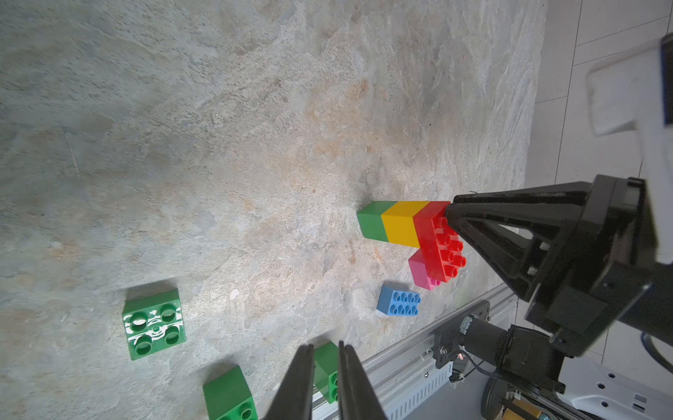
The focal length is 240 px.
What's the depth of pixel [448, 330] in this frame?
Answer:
Its depth is about 42.3 cm.
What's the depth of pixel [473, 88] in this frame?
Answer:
Its depth is about 38.7 cm.
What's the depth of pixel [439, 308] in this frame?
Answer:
Its depth is about 41.6 cm.
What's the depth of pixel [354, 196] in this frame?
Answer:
Its depth is about 26.6 cm.
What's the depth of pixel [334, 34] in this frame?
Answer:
Its depth is about 22.5 cm.
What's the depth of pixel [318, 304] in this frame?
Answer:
Its depth is about 25.6 cm.
